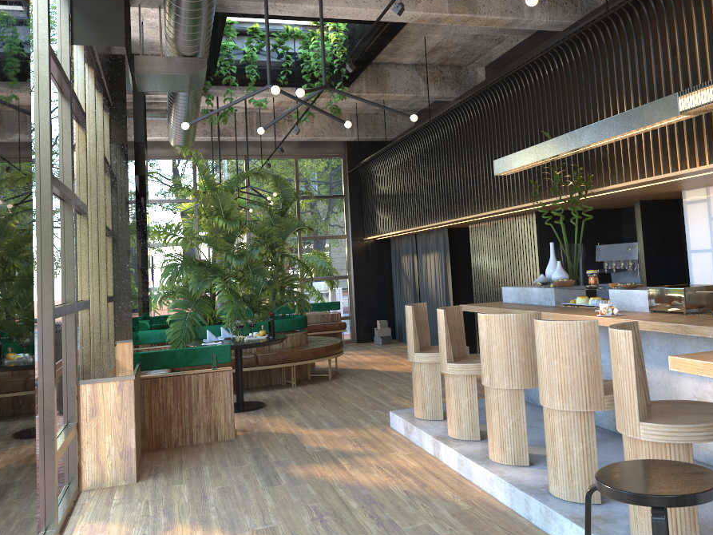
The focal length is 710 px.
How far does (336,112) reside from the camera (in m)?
9.52

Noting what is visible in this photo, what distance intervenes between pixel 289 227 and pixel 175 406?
4.18 m

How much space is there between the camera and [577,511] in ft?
12.2

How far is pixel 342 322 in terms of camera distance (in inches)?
539

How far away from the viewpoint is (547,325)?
389cm

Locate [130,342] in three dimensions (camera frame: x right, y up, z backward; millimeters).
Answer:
(-1671, -551, -5495)

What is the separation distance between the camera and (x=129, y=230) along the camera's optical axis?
550cm

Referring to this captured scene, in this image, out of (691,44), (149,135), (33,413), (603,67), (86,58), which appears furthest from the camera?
(149,135)

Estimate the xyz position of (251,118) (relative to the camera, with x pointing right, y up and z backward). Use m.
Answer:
(-1.93, 2.75, -13.08)

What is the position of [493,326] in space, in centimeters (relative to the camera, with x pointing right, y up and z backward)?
(90, -39, -464)

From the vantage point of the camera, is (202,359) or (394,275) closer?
(202,359)

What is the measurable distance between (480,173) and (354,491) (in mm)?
4966

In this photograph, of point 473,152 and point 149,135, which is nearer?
point 473,152

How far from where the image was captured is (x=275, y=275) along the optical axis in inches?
413

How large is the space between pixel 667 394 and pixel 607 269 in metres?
3.56

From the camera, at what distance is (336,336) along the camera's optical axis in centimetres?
1413

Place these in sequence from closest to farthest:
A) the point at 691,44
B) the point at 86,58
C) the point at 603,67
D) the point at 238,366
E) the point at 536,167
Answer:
the point at 691,44
the point at 86,58
the point at 603,67
the point at 536,167
the point at 238,366

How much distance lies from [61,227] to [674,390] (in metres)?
4.34

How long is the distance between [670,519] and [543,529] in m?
0.92

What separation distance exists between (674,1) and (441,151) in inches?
199

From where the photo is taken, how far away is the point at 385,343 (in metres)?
13.6

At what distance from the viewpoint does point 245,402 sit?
8.34 m

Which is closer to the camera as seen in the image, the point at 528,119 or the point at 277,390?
the point at 528,119
